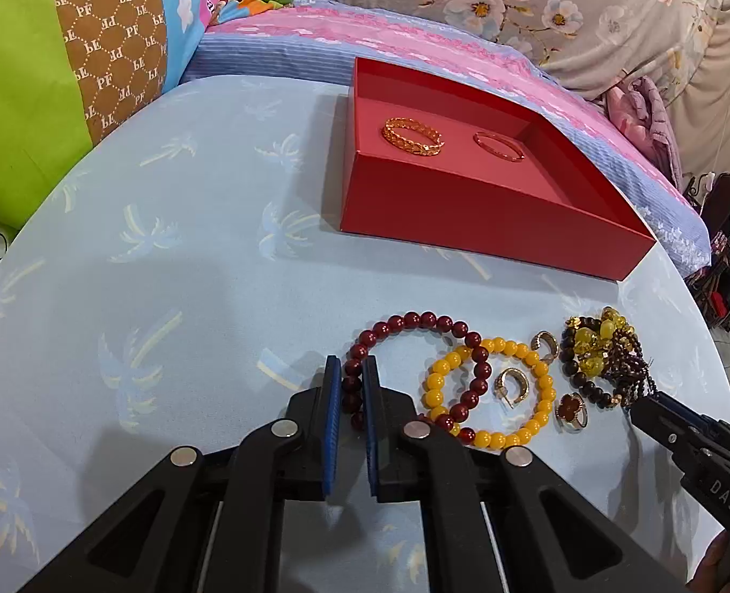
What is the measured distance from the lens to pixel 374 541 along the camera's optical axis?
9.2 centimetres

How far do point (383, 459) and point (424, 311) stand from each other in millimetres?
96

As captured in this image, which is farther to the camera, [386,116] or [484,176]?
[386,116]

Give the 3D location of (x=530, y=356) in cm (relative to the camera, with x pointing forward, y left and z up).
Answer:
(14.8, -8.2, -3.1)

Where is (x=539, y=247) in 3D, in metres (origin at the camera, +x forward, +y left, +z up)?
(0.186, -0.110, 0.029)

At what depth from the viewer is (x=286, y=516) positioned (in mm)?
91

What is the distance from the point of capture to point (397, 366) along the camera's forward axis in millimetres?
136

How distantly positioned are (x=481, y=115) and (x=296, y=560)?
423 millimetres

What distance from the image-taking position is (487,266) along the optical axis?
18.8 cm

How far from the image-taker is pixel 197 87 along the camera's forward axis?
28.0 centimetres

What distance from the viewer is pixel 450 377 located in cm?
13.9

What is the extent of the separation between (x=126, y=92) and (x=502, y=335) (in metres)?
0.362

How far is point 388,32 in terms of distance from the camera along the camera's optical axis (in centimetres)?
53.8

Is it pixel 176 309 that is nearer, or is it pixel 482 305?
pixel 176 309

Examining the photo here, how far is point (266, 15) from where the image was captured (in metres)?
0.488

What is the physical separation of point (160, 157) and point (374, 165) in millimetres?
161

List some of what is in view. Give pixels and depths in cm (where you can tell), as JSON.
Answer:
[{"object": "dark red bead bracelet", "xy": [418, 323]}, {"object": "tabletop", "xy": [163, 306], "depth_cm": 12.5}]

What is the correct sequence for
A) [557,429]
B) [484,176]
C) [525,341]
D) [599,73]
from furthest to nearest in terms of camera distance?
[599,73] > [484,176] > [525,341] > [557,429]
